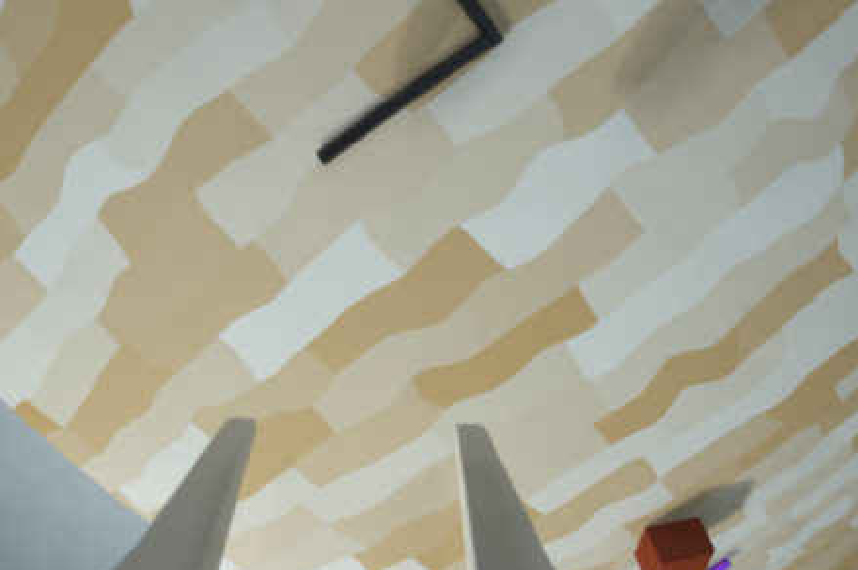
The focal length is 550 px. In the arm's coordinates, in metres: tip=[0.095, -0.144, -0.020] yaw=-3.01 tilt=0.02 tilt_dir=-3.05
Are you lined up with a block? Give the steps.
Block: at (673, 551)
Spot straight below the gripper: (363, 315)
Offset right in the image ~ 0.139 m
Offset up in the image ~ -0.114 m
Image right, in the arm's axes = (cos(yaw), sin(yaw)) = (cos(-3.01), sin(-3.01)) = (-0.991, -0.131)
Image up, in the arm's axes = (-sin(yaw), cos(yaw)) = (0.131, -0.991)
Move = offset right * image right + offset up * image up = 0.139 * (-0.991, -0.131) + (-0.114) * (0.131, -0.991) = (-0.153, 0.095) m
New position = tip + move = (0.095, -0.144) + (-0.153, 0.095) = (-0.058, -0.049) m
Distance to move = sqrt((-0.153)**2 + 0.095**2) = 0.180 m
Lined up (within 0.02 m)? 0.180 >= 0.02, so no
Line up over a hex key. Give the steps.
Hex key: at (429, 77)
Spot straight below the gripper: (363, 315)
Offset right in the image ~ 0.017 m
Offset up in the image ~ 0.074 m
Image right, in the arm's axes = (cos(yaw), sin(yaw)) = (cos(-3.01), sin(-3.01)) = (-0.991, -0.131)
Image up, in the arm's axes = (-sin(yaw), cos(yaw)) = (0.131, -0.991)
Move = offset right * image right + offset up * image up = 0.017 * (-0.991, -0.131) + 0.074 * (0.131, -0.991) = (-0.007, -0.076) m
New position = tip + move = (0.095, -0.144) + (-0.007, -0.076) = (0.088, -0.220) m
Distance to move = sqrt((-0.007)**2 + (-0.076)**2) = 0.076 m
Already lined up (within 0.02 m)? 0.076 >= 0.02, so no
